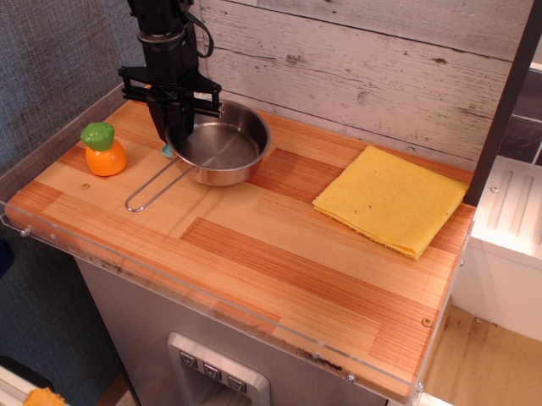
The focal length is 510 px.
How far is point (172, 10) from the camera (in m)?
0.413
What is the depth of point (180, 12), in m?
0.417
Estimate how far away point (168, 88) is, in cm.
45.1
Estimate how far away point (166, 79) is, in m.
0.448
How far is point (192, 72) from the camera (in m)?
0.466
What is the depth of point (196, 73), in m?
0.465
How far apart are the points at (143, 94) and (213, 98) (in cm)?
7.3
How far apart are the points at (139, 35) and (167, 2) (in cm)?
3.8
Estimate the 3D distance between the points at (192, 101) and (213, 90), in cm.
3.0
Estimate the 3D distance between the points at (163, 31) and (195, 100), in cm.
6.8
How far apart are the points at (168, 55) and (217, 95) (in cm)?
5.2
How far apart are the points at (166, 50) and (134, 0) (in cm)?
4.5
